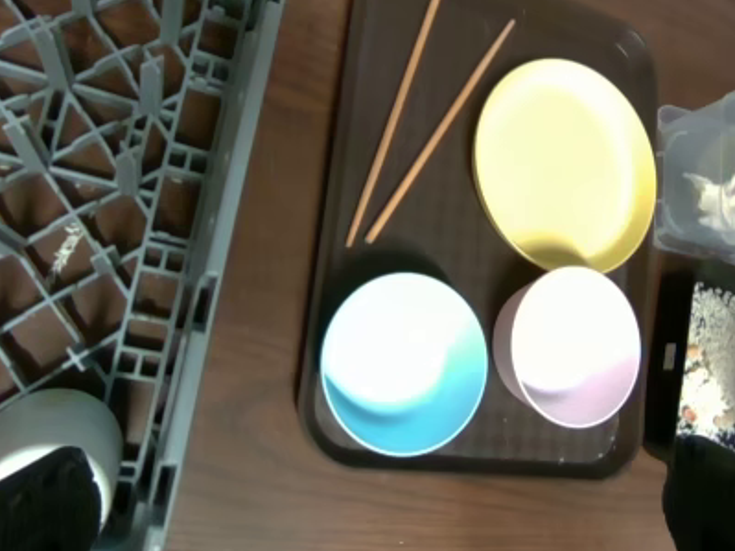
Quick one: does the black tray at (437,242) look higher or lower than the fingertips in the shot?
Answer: In the shot, the black tray at (437,242) appears higher than the fingertips.
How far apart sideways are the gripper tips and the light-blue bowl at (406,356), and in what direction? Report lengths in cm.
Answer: Around 2.6 cm right.
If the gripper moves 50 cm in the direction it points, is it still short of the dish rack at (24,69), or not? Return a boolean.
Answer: false
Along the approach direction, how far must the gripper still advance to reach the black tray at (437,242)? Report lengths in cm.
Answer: 35.9 cm forward.
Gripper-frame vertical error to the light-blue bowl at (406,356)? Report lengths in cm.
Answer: It's 18.6 cm down.
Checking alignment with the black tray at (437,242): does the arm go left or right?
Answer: Right, judging by the image.
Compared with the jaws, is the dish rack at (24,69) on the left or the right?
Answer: Easy: left.
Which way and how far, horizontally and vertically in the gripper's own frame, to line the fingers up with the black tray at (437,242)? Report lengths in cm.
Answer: Move 5.2 cm right and 12.1 cm down.
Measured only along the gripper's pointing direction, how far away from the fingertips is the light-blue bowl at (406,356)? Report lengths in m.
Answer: The light-blue bowl at (406,356): 0.298 m.
